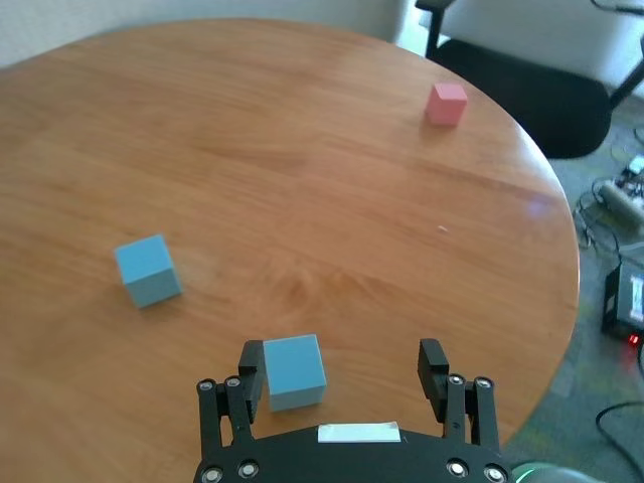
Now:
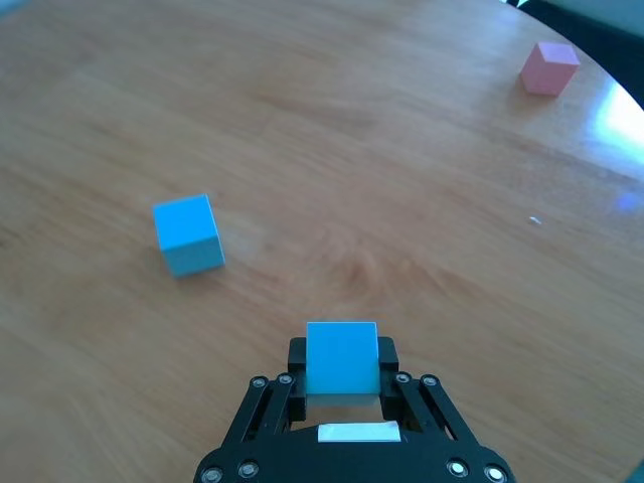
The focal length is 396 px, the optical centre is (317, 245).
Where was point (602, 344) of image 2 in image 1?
[500, 322]
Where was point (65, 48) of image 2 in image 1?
[22, 119]
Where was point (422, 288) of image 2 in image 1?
[352, 294]
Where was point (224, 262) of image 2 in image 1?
[181, 290]
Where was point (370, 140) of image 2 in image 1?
[302, 176]
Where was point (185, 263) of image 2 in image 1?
[147, 294]
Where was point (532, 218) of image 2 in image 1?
[440, 227]
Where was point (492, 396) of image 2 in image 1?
[414, 374]
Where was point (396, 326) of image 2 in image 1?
[332, 327]
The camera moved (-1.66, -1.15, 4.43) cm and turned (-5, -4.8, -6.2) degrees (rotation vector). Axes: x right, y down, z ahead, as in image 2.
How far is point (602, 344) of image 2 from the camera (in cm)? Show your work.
In image 1: (500, 322)
Lens distortion: small
With the camera's turn undone = (500, 322) rotated by (5, 4.8, 6.2) degrees = (531, 311)
Shift in x = 531 - 602 = -71 px
Pixels from centre = 531 - 317 = 214 px
Depth = (focal length · move right - pixels from centre · move ahead) / shift = (396 · (-1.66) - 214 · 4.43) / (-71) = (-657.36 - 948.02) / (-71) = -1605.38 / (-71) = 22.6 cm
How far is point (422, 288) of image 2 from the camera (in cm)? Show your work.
In image 1: (352, 294)
Lens distortion: small
With the camera's turn undone = (352, 294) rotated by (5, 4.8, 6.2) degrees = (382, 265)
Shift in x = 382 - 422 = -40 px
Pixels from centre = 382 - 317 = 65 px
Depth = (focal length · move right - pixels from centre · move ahead) / shift = (396 · (-1.66) - 65 · 4.43) / (-40) = (-657.36 - 287.95) / (-40) = -945.31 / (-40) = 23.6 cm
